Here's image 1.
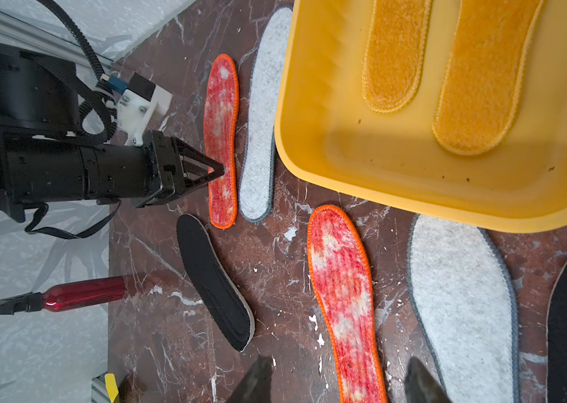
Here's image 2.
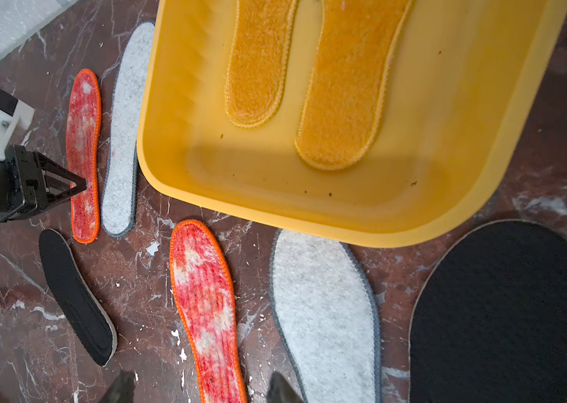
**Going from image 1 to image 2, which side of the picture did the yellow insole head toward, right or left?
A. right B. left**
B

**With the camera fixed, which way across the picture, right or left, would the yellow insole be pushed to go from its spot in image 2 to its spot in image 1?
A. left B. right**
B

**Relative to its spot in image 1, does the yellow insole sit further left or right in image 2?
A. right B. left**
B

